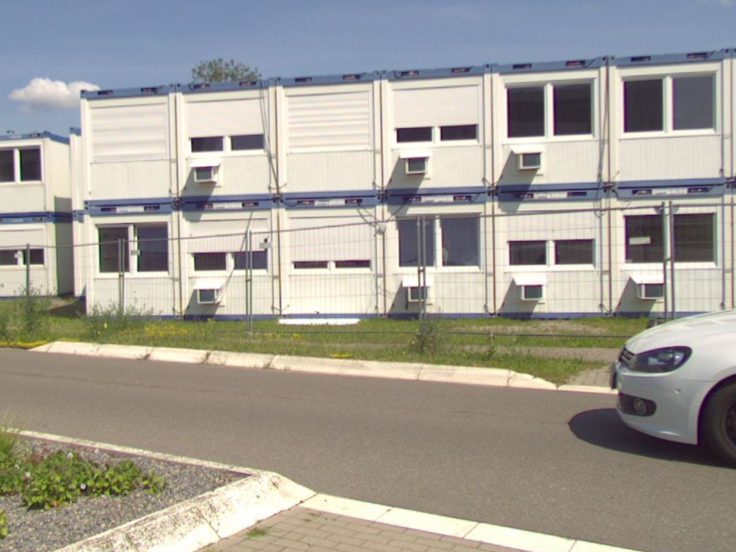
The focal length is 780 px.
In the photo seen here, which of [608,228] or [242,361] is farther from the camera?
[608,228]

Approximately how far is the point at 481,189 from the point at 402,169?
1.80 meters

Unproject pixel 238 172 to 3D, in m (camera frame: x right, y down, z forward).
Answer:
(-3.07, -2.38, 18.10)

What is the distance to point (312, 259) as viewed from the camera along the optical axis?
18.2 meters

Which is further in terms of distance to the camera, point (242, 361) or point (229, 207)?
point (229, 207)

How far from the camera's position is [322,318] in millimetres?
18152

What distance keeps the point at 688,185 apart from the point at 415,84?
6.18 meters

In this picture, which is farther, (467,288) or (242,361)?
(467,288)

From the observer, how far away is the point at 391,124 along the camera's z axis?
17.9 m

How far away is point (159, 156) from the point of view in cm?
1818

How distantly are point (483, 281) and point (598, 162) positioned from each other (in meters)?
3.51

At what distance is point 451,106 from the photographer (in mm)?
17847

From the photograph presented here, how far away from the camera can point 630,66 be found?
57.9 ft

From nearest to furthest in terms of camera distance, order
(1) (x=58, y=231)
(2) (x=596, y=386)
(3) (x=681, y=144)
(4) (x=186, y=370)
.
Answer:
(2) (x=596, y=386), (4) (x=186, y=370), (3) (x=681, y=144), (1) (x=58, y=231)

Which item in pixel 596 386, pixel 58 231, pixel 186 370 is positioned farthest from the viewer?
pixel 58 231

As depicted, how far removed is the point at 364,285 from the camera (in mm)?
18135

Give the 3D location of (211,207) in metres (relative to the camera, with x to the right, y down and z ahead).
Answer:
(-3.74, -1.57, 18.14)

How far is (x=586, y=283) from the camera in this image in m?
18.0

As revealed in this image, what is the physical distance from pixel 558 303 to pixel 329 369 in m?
9.71

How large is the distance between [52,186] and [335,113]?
41.2 ft

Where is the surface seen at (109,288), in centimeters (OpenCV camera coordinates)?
(-634, 32, 1840)

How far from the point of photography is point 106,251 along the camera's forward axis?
64.2 feet

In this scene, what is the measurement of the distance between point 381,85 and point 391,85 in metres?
0.22
